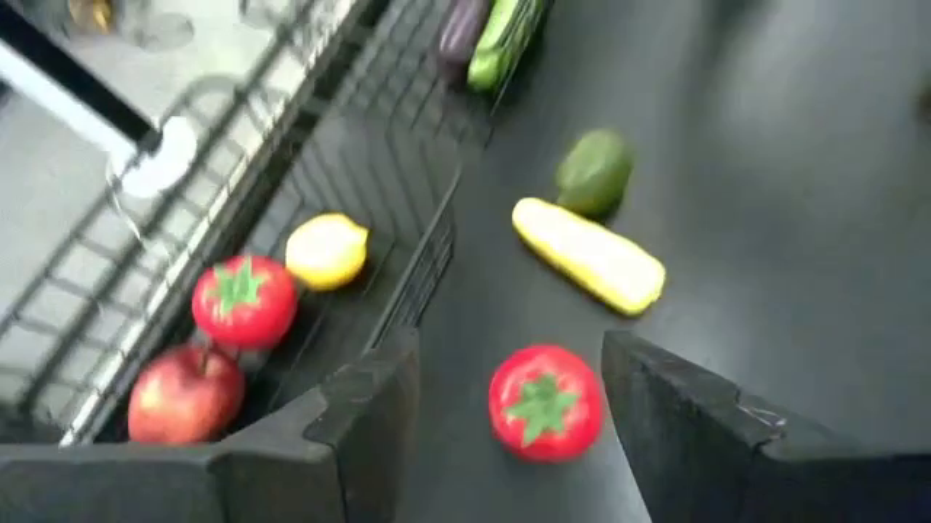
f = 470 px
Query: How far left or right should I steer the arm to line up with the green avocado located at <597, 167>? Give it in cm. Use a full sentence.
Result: With respect to the gripper tips, the lateral displacement of the green avocado located at <597, 167> is 8.1 centimeters to the right.
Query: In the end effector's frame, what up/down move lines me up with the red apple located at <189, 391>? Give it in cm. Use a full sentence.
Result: The up/down offset of the red apple located at <189, 391> from the tool axis, in the end effector's frame, is 12.7 centimeters down.
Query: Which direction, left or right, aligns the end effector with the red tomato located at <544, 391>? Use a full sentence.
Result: Compared with the jaws, the red tomato located at <544, 391> is off to the right.
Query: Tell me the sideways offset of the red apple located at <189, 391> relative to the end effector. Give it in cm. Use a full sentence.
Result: The off-center distance of the red apple located at <189, 391> from the gripper centerline is 19.4 centimeters to the left.
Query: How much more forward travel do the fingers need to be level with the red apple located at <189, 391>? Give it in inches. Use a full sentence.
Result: Along the tool axis, the red apple located at <189, 391> sits beyond the tool tip by 6.4 inches.
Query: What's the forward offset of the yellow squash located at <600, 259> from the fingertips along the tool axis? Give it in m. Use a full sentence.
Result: Counting only the direction the gripper points, the yellow squash located at <600, 259> is ahead of the jaw tips by 0.208 meters.
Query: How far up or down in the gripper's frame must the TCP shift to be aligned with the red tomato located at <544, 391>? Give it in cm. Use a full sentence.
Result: The up/down offset of the red tomato located at <544, 391> from the tool axis, in the tool frame, is 10.2 centimeters down.
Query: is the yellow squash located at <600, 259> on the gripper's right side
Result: yes
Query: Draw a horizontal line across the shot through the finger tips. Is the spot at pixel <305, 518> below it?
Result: Yes.
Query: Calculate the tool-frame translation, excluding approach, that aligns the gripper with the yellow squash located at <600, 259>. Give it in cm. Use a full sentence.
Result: The sideways and vertical offset from the gripper's axis to the yellow squash located at <600, 259> is 7.8 centimeters to the right and 5.0 centimeters down.
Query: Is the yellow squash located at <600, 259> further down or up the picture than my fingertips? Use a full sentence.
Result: The yellow squash located at <600, 259> is further up in the picture.
